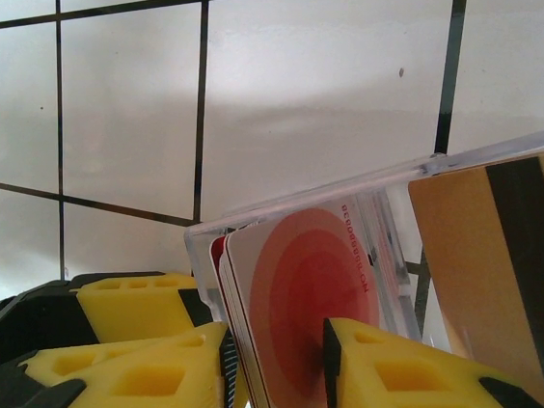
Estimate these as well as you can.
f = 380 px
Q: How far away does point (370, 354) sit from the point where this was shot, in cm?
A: 7.2 centimeters
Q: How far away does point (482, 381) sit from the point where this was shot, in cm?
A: 6.2 centimeters
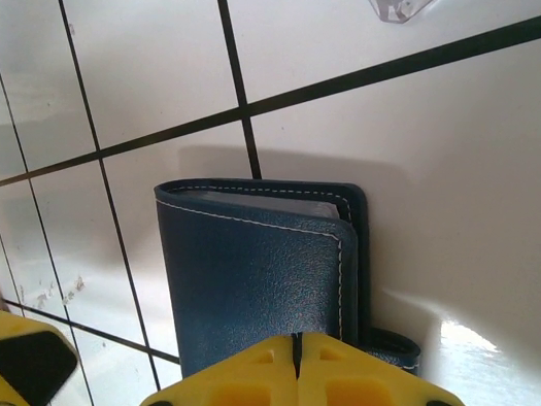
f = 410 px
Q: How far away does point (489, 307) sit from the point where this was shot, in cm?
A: 8.9 centimeters
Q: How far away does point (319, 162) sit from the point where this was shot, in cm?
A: 11.2 centimeters
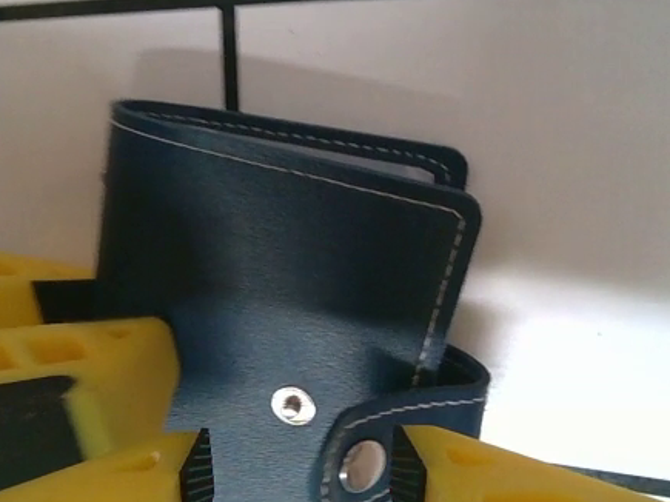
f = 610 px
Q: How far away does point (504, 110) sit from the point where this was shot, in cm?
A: 11.8 centimeters
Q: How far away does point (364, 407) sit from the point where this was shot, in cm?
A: 10.9 centimeters
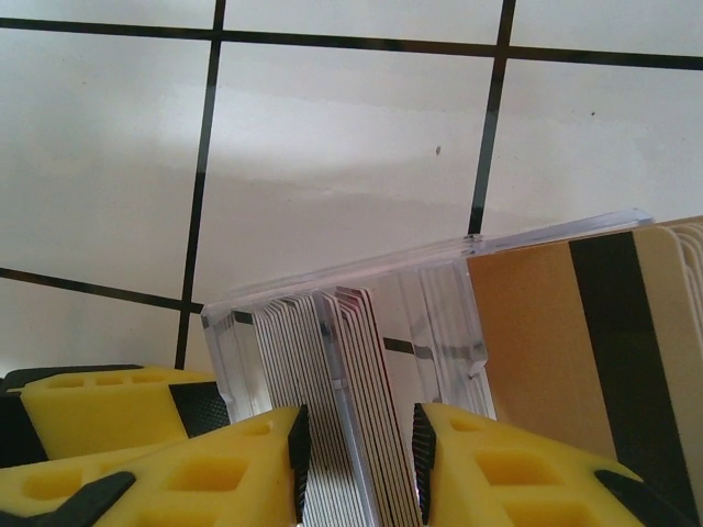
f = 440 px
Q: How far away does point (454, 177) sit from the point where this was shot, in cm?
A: 14.3 centimeters
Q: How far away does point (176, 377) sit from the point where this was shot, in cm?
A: 15.0 centimeters
